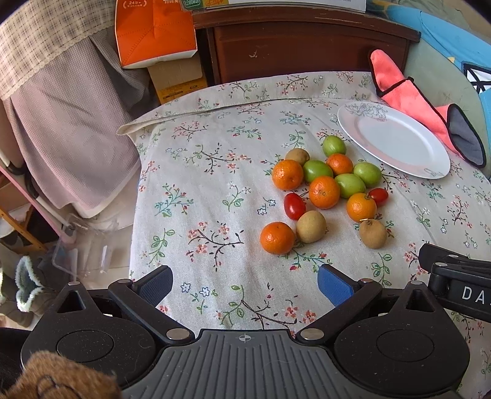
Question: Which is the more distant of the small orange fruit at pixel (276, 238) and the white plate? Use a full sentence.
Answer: Between the small orange fruit at pixel (276, 238) and the white plate, the more distant from the lens is the white plate.

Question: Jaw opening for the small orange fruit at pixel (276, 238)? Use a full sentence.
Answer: The physical width of the small orange fruit at pixel (276, 238) comes out to 3 cm.

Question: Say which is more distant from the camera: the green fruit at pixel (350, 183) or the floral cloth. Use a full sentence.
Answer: Out of the green fruit at pixel (350, 183) and the floral cloth, the one further from the camera is the floral cloth.

